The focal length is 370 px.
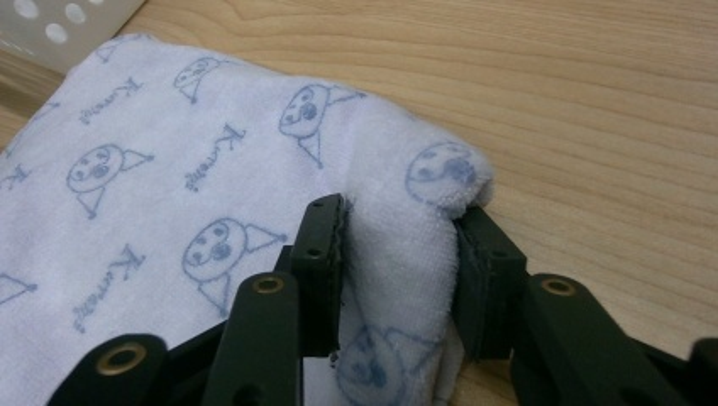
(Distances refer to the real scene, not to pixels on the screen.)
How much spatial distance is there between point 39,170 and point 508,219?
0.16 metres

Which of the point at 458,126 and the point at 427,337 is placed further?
the point at 458,126

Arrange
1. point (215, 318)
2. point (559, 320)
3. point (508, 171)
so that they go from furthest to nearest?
point (508, 171), point (215, 318), point (559, 320)

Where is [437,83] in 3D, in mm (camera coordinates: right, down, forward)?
(30, -45, 137)

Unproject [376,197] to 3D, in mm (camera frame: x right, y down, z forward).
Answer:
(4, -2, 82)

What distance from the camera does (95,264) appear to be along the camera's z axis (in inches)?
4.37

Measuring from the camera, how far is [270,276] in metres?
0.07

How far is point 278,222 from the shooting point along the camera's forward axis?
9.1cm

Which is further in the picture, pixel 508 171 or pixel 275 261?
pixel 508 171

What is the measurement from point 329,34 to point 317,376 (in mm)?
142

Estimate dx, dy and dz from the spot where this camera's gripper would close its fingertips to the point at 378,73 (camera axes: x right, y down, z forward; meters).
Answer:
(-0.001, -0.060, 0.034)

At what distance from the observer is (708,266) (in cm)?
9.0

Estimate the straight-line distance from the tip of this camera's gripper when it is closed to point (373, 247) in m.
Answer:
0.03

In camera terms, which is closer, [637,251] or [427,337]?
[427,337]

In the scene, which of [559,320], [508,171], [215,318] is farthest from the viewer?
[508,171]

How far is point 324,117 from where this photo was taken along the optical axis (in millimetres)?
105

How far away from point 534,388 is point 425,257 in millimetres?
30

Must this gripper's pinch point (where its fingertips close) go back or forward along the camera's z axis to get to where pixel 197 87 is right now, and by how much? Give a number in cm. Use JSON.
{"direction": "forward", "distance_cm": 2.4}

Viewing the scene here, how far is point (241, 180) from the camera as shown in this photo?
3.90 inches

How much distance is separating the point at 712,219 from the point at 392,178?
0.09 m

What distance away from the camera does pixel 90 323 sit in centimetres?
9.0

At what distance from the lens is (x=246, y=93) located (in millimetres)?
115

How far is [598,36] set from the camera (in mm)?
127

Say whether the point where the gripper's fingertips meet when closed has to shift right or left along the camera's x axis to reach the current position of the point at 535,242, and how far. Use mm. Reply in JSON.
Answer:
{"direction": "right", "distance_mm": 41}

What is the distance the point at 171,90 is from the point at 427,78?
9.7 centimetres

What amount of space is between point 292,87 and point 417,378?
8.3 cm

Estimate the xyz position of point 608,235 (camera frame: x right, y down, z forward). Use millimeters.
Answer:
(68, 9, 99)
